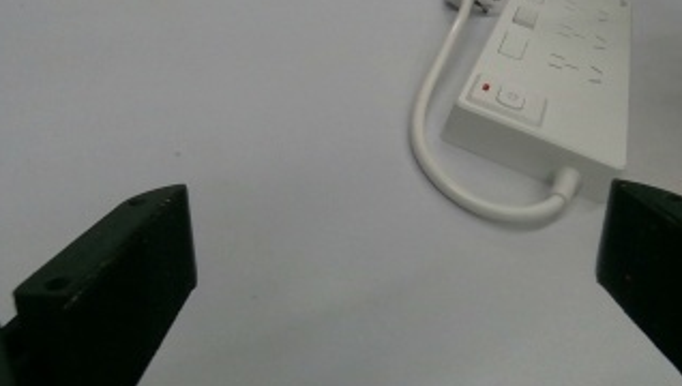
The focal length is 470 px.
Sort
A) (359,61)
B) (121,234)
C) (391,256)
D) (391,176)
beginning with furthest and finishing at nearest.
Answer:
(359,61), (391,176), (391,256), (121,234)

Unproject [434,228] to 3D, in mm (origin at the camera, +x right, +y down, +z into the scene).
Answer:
(41, 16, 207)

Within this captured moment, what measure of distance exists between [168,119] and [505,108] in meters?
0.167

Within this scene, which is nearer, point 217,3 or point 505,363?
point 505,363

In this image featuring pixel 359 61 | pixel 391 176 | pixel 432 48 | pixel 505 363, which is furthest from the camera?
pixel 432 48

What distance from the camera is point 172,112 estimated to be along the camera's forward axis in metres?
0.232

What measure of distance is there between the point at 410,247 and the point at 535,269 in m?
0.055

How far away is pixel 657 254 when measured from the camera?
8.0 centimetres

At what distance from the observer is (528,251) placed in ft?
0.675

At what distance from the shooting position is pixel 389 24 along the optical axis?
1.052 feet

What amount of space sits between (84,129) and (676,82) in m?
0.377

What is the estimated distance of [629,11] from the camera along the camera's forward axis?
1.094ft

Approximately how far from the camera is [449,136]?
0.795 feet

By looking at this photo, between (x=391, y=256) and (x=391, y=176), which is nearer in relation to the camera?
(x=391, y=256)

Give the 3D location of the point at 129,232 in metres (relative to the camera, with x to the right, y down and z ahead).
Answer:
(-0.034, 0.006, 0.074)

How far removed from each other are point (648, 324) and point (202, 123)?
0.200m

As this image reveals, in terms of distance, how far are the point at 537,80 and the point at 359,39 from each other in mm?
114

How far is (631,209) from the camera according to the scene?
86mm

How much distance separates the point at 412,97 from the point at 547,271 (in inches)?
4.79

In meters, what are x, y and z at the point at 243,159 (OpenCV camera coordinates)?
(-0.046, -0.016, 0.218)

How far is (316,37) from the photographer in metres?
0.296

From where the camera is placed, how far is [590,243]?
0.214m

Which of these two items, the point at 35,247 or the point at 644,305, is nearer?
the point at 644,305
